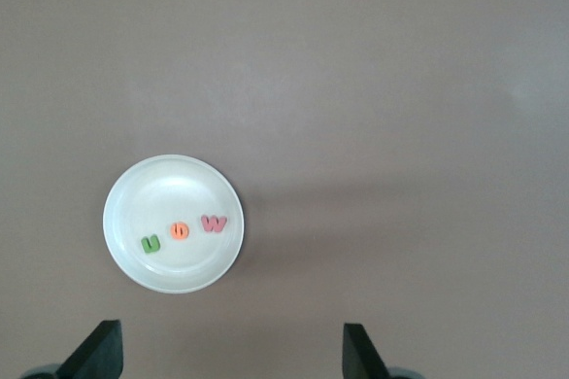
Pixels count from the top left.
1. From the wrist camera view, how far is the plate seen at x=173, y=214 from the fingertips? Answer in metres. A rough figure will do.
Roughly 0.40 m.
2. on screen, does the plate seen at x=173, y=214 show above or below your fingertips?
Above.
